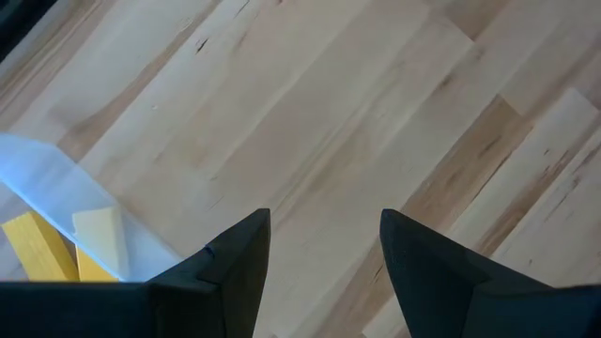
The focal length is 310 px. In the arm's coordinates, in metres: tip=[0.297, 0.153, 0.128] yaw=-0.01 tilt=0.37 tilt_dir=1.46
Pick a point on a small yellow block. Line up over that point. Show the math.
Small yellow block: pixel (34, 238)
Where the gripper would land: (308, 198)
Offset right in the picture ≈ -0.204 m
Offset up in the picture ≈ -0.027 m
Picture right, in the arm's axes = (cos(yaw), sin(yaw)) = (cos(-0.01), sin(-0.01)) = (1.000, -0.010)
Picture up, in the arm's axes = (-sin(yaw), cos(yaw)) = (0.010, 1.000)
Move = offset right * picture right + offset up * picture up = -0.204 * (1.000, -0.010) + (-0.027) * (0.010, 1.000) = (-0.204, -0.025) m
Goal = tip + move = (0.297, 0.153) + (-0.204, -0.025) = (0.093, 0.128) m
Distance to move = sqrt((-0.204)^2 + (-0.025)^2) = 0.206 m
Lined up already (within 0.02 m)? 0.206 >= 0.02, so no
